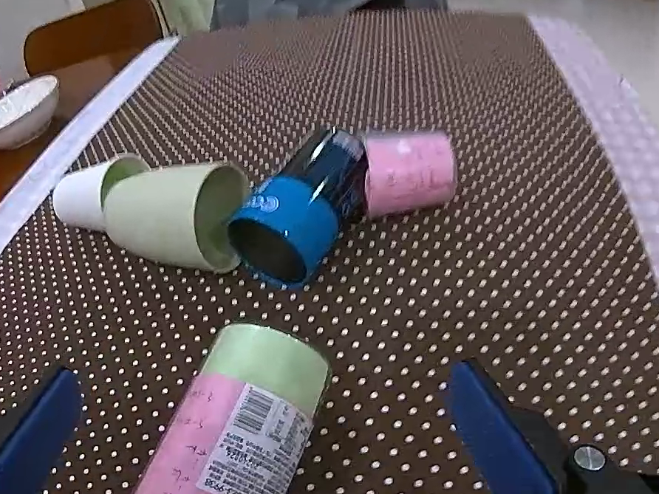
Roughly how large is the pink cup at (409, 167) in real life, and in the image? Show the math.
Physical span: about 5.6 cm
Edge pixels: (408, 132), (411, 211)
Apparent span = sqrt((411 - 408)^2 + (211 - 132)^2) = 79 px
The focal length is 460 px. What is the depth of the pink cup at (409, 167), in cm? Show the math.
Distance from the camera = focal length * physical span / apparent span = 460 * 5.6 / 79 = 32.6 cm
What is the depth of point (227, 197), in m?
0.321
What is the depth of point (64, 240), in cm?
41.8
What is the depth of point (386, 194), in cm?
30.4
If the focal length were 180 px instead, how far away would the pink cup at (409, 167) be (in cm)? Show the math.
Distance from the camera = focal length * physical span / apparent span = 180 * 5.6 / 79 = 12.8 cm
